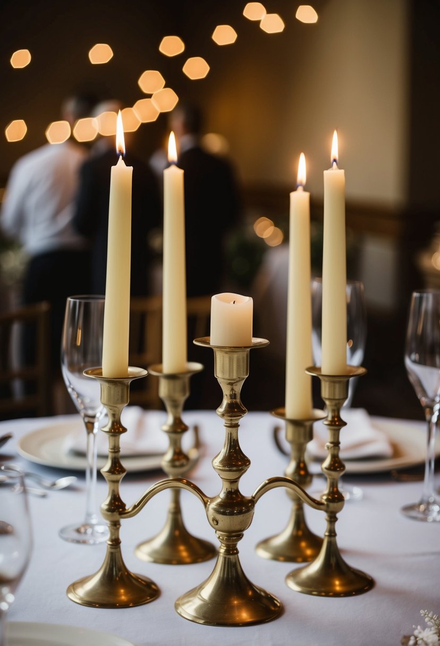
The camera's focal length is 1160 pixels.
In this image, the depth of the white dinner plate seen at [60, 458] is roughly 135 centimeters.
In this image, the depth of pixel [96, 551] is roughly 112 centimeters.
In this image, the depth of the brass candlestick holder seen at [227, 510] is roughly 96 centimeters.
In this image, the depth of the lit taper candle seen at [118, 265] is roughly 98 centimeters.
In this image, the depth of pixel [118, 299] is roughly 99 centimeters.
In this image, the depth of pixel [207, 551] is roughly 112 centimeters.
